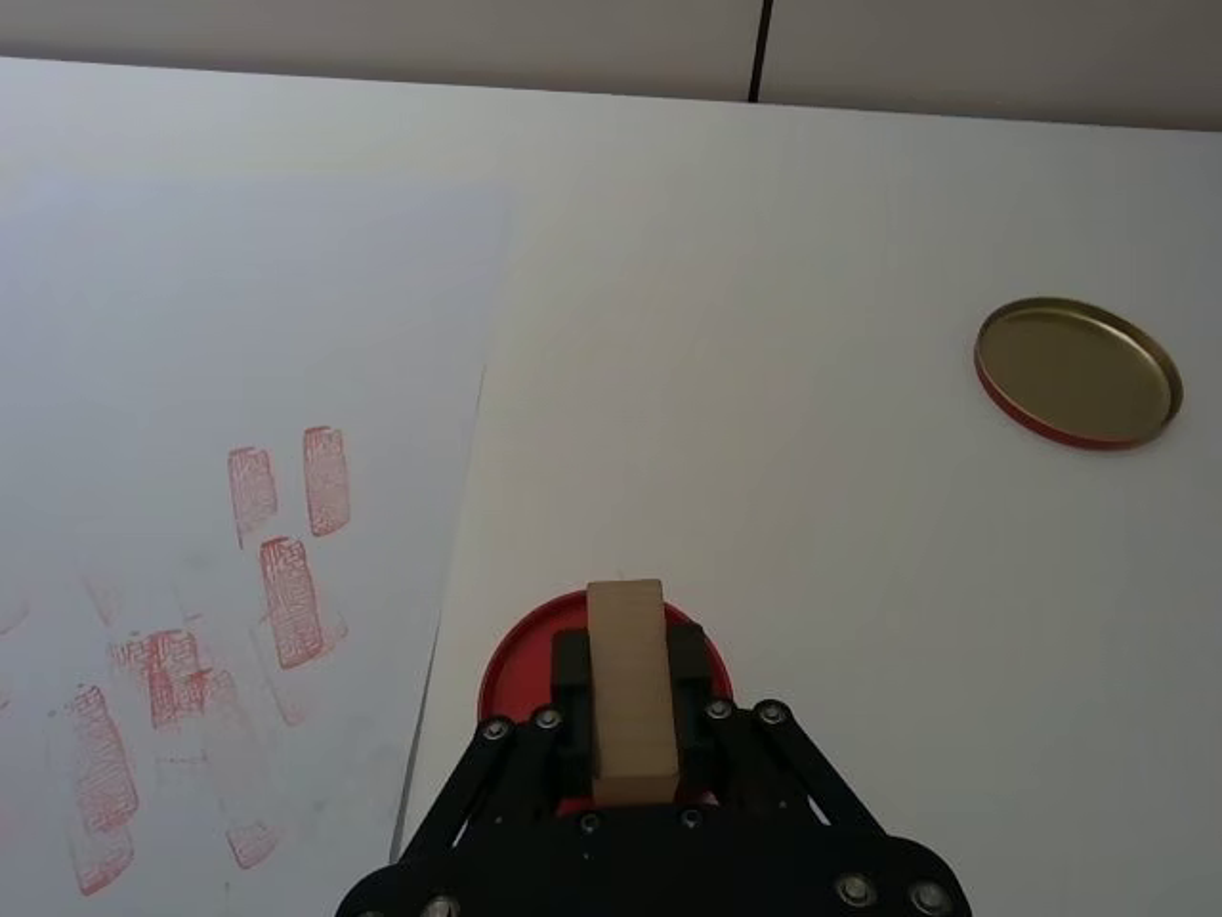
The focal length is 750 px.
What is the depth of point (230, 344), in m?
0.252
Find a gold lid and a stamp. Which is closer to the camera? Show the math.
Gold lid: pixel (1074, 373), depth ≈ 24.7 cm
Stamp: pixel (627, 696), depth ≈ 15.9 cm
Compare the depths: 15.9 < 24.7
Closer to the camera: stamp
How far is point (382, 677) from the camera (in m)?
0.201
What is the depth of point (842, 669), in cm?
20.1
